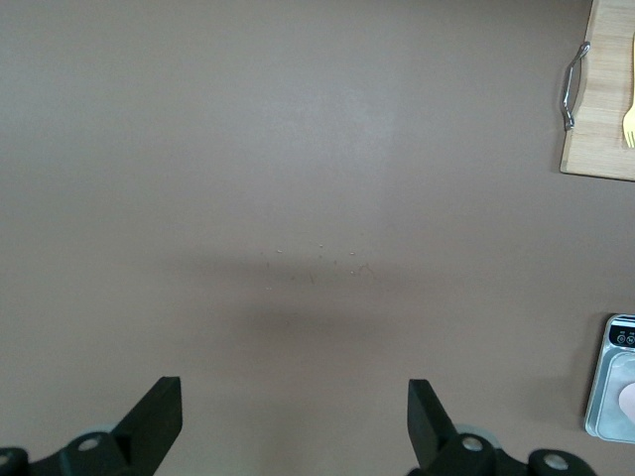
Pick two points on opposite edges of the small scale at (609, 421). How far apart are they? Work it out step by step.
Physical size ≈ 18.8 cm
Edges: (610, 319), (610, 440)
Size in the image = 440 - 319 = 121 px
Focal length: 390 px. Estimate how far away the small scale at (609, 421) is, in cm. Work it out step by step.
Depth = focal length × physical size / size in the image = 390 × 18.8 / 121 = 60.6 cm
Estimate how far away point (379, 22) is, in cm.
53.4
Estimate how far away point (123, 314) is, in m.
0.601
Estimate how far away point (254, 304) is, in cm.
59.7
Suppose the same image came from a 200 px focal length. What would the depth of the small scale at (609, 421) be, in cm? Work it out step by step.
Depth = focal length × physical size / size in the image = 200 × 18.8 / 121 = 31.1 cm
